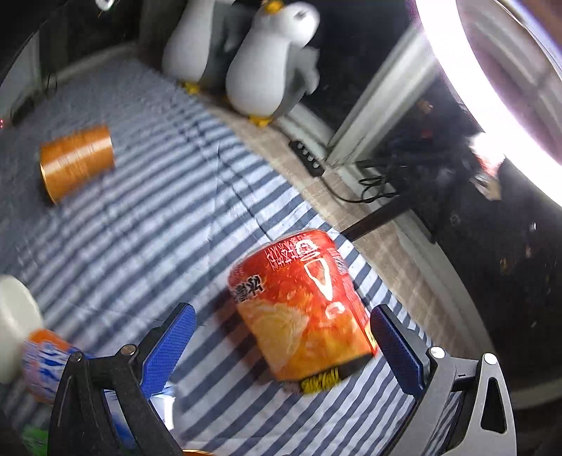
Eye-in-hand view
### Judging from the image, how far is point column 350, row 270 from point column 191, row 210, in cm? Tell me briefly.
Just about 18.2 centimeters.

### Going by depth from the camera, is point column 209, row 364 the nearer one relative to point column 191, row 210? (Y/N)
Y

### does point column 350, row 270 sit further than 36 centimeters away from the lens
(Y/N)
N

